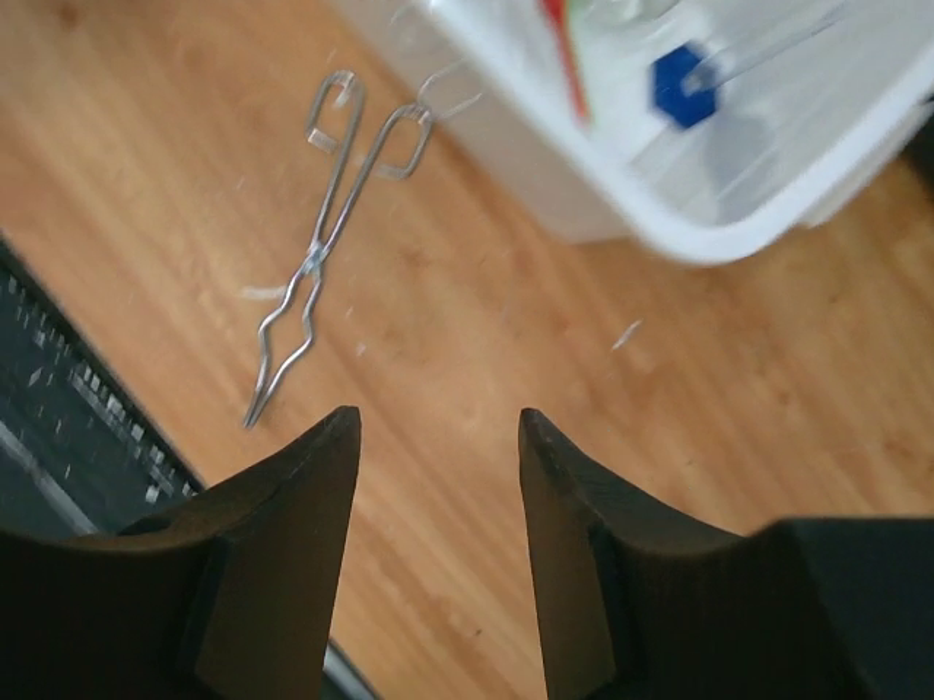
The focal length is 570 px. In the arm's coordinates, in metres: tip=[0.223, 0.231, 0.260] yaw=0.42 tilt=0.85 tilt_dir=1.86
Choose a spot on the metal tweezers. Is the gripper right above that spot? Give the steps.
Metal tweezers: pixel (352, 94)
Where the gripper would land: (404, 364)
Error right in the image ≈ -0.033 m
Error up in the image ≈ 0.180 m
Image right, in the arm's axes = (cos(yaw), sin(yaw)) = (cos(0.42), sin(0.42)) = (0.913, 0.408)
Image up, in the arm's axes = (-sin(yaw), cos(yaw)) = (-0.408, 0.913)
Move = error right · image right + error up · image up = -0.033 · (0.913, 0.408) + 0.180 · (-0.408, 0.913) = (-0.104, 0.151) m
New position = tip + move = (0.223, 0.231) + (-0.104, 0.151) = (0.119, 0.382) m
Length of the move = √((-0.104)² + 0.151²) = 0.183 m
Lined up (within 0.02 m)? 0.183 ≥ 0.02, so no
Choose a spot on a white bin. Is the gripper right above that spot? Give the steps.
White bin: pixel (809, 124)
Where the gripper would land: (404, 364)
Error right in the image ≈ 0.180 m
Error up in the image ≈ 0.118 m
Image right, in the arm's axes = (cos(yaw), sin(yaw)) = (cos(0.42), sin(0.42)) = (0.913, 0.408)
Image up, in the arm's axes = (-sin(yaw), cos(yaw)) = (-0.408, 0.913)
Move = error right · image right + error up · image up = 0.180 · (0.913, 0.408) + 0.118 · (-0.408, 0.913) = (0.116, 0.181) m
New position = tip + move = (0.223, 0.231) + (0.116, 0.181) = (0.339, 0.412) m
Length of the move = √(0.116² + 0.181²) = 0.215 m
Lined up (within 0.02 m)? 0.215 ≥ 0.02, so no
